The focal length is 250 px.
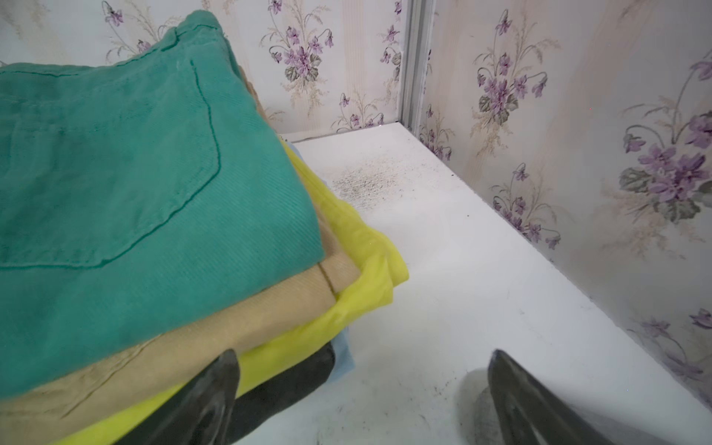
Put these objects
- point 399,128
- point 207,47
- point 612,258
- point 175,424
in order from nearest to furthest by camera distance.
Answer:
point 175,424
point 207,47
point 612,258
point 399,128

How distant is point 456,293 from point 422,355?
73 millimetres

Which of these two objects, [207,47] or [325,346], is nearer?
[325,346]

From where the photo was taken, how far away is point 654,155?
224mm

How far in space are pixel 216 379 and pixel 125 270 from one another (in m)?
0.059

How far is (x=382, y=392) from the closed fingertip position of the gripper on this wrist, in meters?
0.130

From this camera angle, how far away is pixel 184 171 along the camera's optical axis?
13.1 centimetres

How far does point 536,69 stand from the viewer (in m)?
0.302

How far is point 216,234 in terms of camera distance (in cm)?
10.7

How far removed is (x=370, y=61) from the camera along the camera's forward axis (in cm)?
49.9

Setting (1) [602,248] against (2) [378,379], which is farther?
(1) [602,248]

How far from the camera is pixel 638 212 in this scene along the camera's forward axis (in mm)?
244

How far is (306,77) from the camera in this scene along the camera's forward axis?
47.5cm

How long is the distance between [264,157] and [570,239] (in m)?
0.367

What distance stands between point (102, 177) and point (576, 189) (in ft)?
1.430

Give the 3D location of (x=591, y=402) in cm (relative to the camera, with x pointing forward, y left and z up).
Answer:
(19.4, -18.1, -13.2)

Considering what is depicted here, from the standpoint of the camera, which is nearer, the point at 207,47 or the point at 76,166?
the point at 76,166

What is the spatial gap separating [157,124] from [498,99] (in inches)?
15.94

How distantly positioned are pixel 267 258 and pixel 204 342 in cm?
4.5

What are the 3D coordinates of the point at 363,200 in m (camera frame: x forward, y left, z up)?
(0.363, -0.008, 0.028)

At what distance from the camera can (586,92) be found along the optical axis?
259 mm

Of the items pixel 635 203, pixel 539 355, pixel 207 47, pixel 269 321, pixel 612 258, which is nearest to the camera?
pixel 269 321

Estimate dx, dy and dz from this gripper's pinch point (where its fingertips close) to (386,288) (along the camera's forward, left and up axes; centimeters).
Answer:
(4.5, -1.5, 1.5)

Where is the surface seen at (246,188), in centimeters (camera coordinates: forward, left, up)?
(11.8, 5.3, 1.4)

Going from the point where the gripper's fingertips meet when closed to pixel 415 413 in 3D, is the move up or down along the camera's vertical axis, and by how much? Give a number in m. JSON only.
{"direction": "down", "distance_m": 0.086}

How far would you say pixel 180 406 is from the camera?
7.0cm

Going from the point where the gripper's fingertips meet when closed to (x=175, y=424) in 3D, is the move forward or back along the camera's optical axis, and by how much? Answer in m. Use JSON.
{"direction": "back", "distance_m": 0.030}
